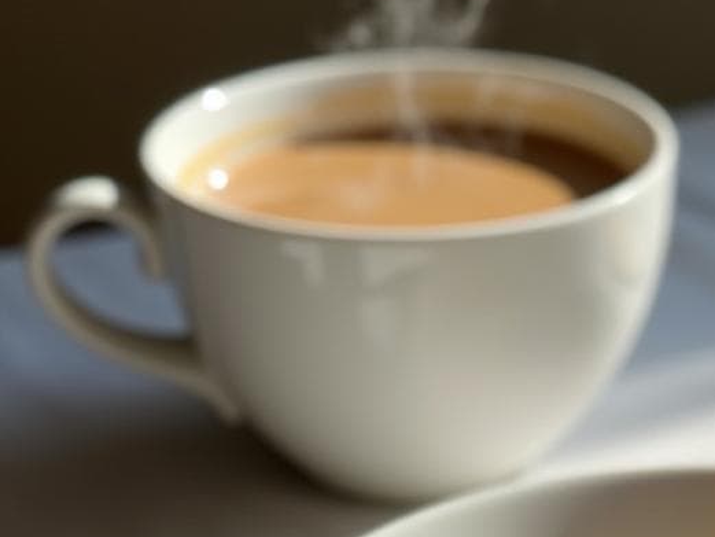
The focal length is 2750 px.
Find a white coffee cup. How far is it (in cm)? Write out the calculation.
Location: (389, 298)
Endpoints: (34, 287), (658, 264)
Apparent span = sqrt((658 - 34)^2 + (287 - 264)^2) = 624 px
Real span: about 14.2 cm
Depth = focal length * real span / apparent span = 2750 * 14.2 / 624 = 62.6 cm
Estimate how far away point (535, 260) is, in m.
0.60
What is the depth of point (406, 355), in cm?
60.9
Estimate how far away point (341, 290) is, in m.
0.60
